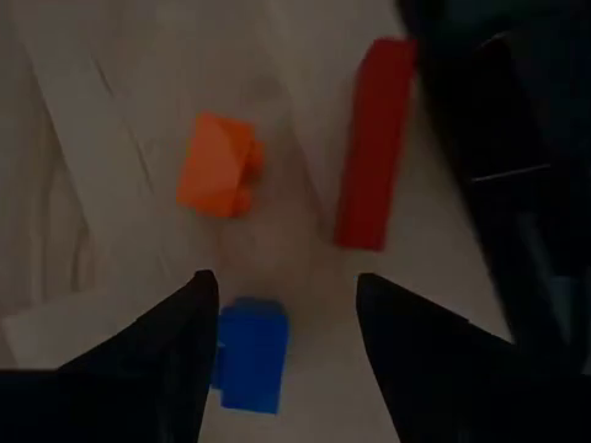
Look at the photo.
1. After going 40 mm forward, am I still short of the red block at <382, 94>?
yes
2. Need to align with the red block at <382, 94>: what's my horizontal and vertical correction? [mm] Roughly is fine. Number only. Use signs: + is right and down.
(35, -51)
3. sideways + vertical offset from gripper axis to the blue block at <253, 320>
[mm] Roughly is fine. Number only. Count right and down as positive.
(-12, 21)
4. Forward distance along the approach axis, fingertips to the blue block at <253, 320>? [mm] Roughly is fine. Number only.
19
